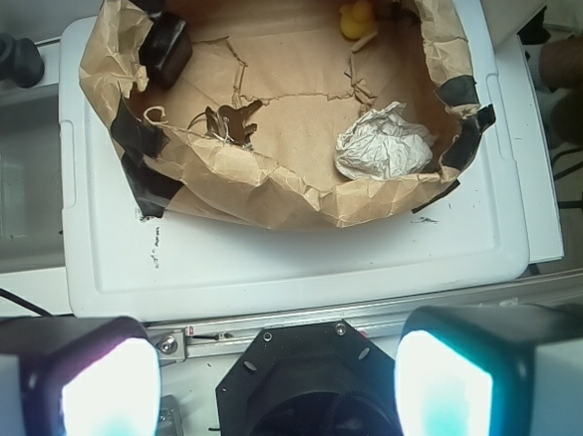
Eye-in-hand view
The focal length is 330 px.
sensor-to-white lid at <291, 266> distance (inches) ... 11.4
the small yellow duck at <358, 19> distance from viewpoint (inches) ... 11.4
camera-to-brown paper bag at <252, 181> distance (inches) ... 7.2
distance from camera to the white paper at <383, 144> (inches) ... 10.1
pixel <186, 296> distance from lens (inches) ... 11.1
